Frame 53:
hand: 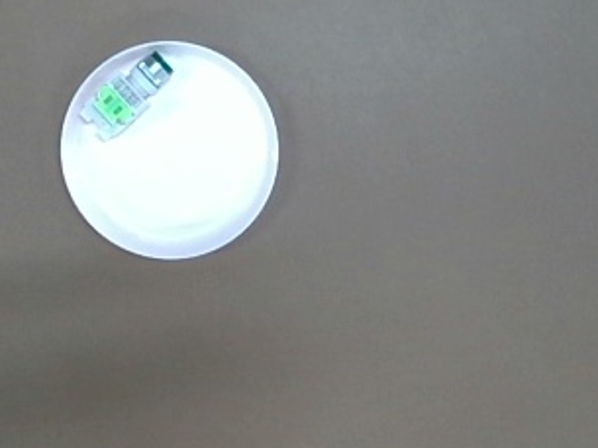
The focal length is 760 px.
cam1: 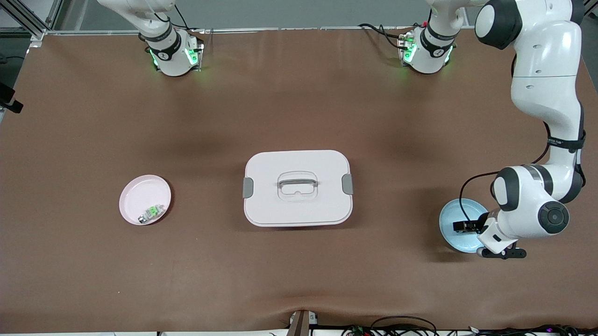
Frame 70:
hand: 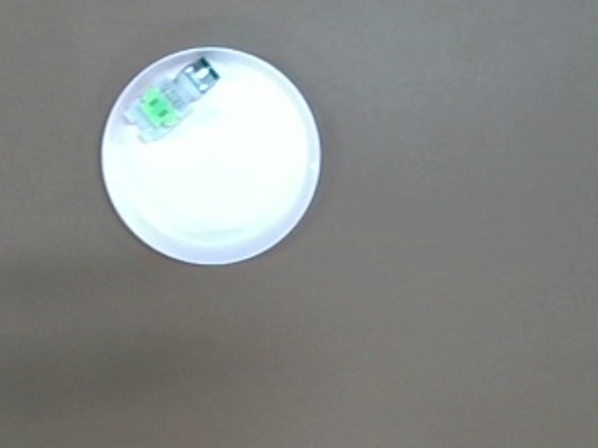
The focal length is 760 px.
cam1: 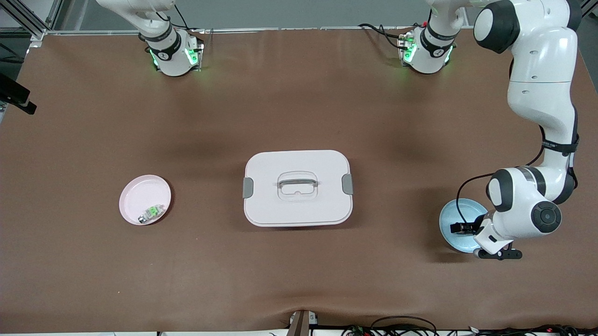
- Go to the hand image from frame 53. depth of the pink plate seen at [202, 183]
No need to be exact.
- 0.66 metres.
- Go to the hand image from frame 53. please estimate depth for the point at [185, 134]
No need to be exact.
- 0.65 metres.
